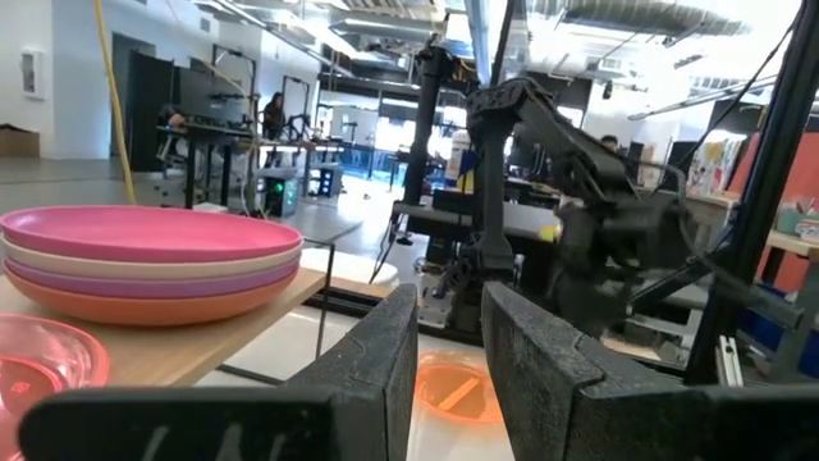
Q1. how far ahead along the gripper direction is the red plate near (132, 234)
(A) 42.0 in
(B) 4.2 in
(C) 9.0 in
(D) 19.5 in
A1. C

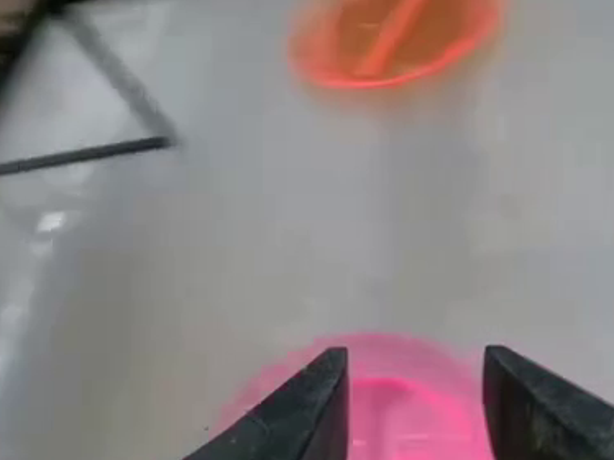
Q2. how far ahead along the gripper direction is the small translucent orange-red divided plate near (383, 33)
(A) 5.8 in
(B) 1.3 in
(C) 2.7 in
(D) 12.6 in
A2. D

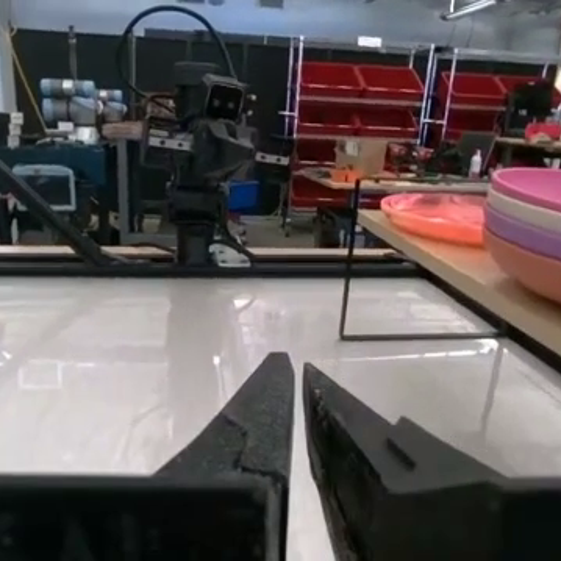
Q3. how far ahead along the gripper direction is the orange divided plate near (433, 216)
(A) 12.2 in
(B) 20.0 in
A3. A

